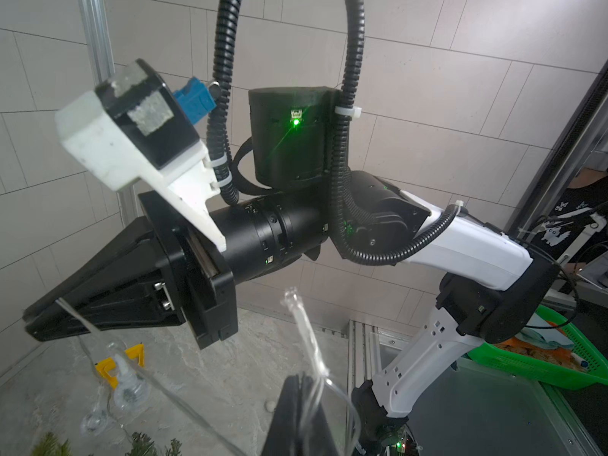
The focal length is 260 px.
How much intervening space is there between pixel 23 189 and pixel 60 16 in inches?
12.89

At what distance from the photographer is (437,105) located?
52.8cm

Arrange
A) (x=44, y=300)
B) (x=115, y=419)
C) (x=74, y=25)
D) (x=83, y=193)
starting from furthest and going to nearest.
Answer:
(x=83, y=193)
(x=74, y=25)
(x=115, y=419)
(x=44, y=300)

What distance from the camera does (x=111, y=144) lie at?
0.10 metres

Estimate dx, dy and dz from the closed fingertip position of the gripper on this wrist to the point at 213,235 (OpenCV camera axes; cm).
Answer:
(-5.3, -5.0, 5.9)

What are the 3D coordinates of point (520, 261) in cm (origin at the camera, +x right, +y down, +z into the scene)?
(24.5, 3.7, 29.2)

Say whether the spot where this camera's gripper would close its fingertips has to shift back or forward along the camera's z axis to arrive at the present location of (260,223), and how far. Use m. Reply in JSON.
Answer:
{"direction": "forward", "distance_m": 0.086}

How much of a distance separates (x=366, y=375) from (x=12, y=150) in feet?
2.85

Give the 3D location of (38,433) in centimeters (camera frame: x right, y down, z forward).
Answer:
(-47.6, 34.3, 42.7)

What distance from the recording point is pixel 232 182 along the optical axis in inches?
6.32

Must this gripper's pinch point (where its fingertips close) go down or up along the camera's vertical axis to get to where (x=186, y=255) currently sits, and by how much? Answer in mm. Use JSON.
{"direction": "up", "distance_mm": 38}

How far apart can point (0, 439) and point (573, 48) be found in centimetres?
117.5

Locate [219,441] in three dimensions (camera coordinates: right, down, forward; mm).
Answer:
(-164, 384, 468)

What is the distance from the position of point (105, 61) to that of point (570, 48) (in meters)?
0.93

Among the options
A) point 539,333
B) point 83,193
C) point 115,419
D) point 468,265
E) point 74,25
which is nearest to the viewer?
point 468,265

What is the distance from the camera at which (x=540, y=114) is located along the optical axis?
50.8 centimetres

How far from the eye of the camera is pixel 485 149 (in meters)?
0.55

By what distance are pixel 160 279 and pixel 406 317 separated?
753 mm

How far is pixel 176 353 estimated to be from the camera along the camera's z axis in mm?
601

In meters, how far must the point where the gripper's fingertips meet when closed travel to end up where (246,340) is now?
0.64

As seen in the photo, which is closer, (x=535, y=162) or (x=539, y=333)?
(x=535, y=162)

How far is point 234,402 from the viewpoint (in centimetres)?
53.0

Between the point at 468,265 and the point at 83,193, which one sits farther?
the point at 83,193

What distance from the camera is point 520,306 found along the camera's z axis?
0.31 metres

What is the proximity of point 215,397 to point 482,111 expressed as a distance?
0.78 meters

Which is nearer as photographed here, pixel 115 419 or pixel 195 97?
pixel 195 97

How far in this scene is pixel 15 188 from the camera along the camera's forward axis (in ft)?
1.59
